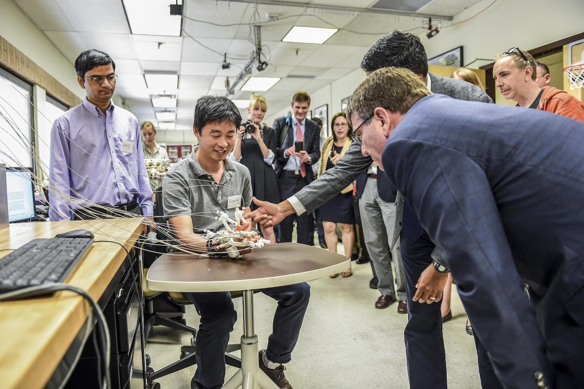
please estimate depth for the computer monitor
Reply in plain English. It's 2.80 meters away.
Find the depth of the man in purple dress shirt @ (x=98, y=152). Reply in plain English. Estimated at 2.46 meters.
Depth of the surface at (x=519, y=212) from the viewer? Reply in plain English. I'd estimate 1.28 meters.
Please determine how far apart the man in purple dress shirt @ (x=98, y=152) and the computer monitor @ (x=20, y=194) are. Reply in plain English. The distance is about 0.71 meters.
